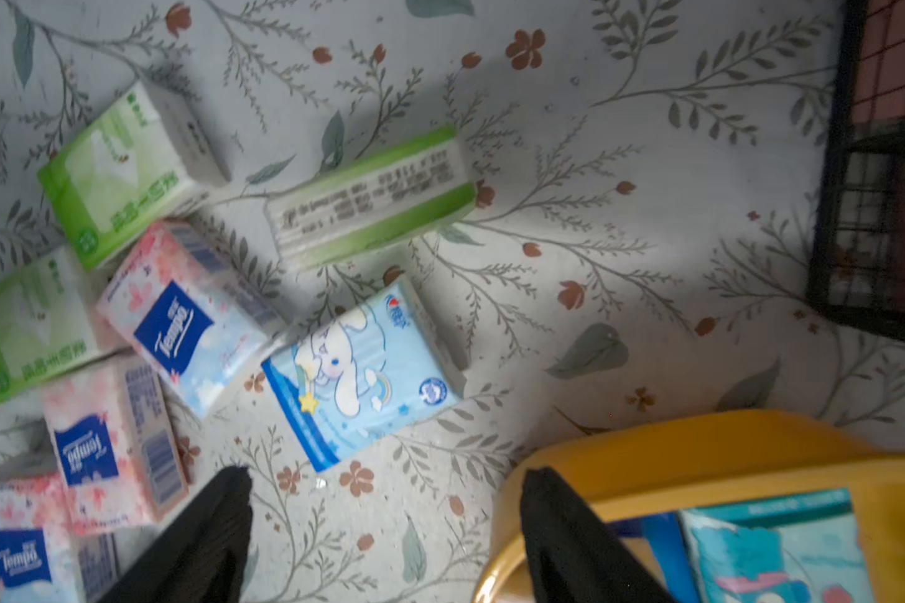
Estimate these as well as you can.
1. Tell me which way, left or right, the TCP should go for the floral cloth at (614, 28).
right
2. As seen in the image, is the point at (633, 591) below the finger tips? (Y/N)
Y
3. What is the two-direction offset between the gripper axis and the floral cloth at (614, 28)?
3.7 inches to the right, 3.4 inches up
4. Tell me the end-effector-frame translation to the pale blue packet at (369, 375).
0.4 inches to the left, 1.3 inches down, 2.8 inches forward
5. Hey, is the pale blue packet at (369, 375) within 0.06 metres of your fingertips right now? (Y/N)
N
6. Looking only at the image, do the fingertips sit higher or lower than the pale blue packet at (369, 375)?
lower
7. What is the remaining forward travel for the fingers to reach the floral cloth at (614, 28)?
5.4 inches
